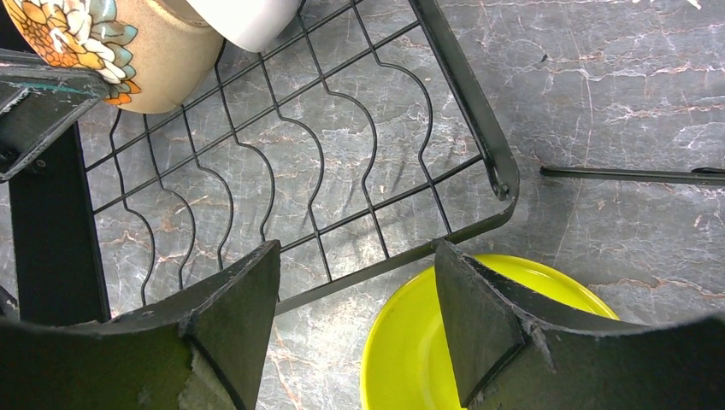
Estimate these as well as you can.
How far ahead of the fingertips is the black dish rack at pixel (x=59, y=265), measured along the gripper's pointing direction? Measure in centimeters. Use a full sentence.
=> Moving straight along its axis, the tool tip reaches the level of the black dish rack at pixel (x=59, y=265) after 5 cm.
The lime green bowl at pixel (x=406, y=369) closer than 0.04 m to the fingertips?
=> No
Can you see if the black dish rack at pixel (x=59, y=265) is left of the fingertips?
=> Yes
